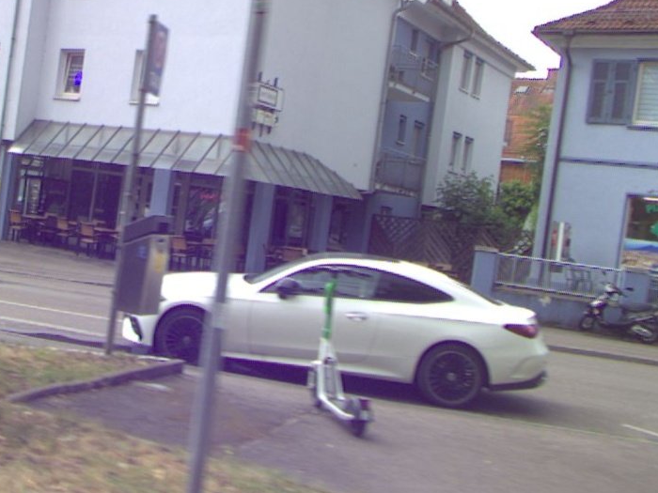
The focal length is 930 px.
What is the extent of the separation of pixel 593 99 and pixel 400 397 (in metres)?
17.2

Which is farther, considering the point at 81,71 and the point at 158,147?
the point at 81,71

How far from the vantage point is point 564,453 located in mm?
8016

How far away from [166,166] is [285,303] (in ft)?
44.6

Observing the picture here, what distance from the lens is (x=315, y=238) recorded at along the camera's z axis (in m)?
27.0

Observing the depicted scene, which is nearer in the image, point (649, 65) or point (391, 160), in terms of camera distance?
point (649, 65)

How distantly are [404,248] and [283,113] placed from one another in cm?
757

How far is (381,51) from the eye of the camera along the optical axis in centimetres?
2706

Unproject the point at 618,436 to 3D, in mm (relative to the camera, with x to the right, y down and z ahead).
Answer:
(2804, 1823, 10148)

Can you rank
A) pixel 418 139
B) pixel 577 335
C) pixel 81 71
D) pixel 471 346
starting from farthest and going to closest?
1. pixel 418 139
2. pixel 81 71
3. pixel 577 335
4. pixel 471 346

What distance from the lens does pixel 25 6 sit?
24637 mm

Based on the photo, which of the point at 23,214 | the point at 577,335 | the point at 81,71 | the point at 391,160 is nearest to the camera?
the point at 577,335

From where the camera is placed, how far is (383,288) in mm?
10733

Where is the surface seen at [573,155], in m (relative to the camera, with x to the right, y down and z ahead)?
(6.24, -2.34, 26.23)

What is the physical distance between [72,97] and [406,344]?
17.4 meters

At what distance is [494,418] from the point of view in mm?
10360

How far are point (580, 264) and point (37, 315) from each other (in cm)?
1720

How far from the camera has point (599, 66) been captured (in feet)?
85.1

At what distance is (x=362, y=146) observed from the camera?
2705cm

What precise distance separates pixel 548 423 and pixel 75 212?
65.5 ft

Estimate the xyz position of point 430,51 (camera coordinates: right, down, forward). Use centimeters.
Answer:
(333, -652, 3329)

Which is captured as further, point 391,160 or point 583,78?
point 391,160

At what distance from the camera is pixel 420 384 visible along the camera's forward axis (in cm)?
1038
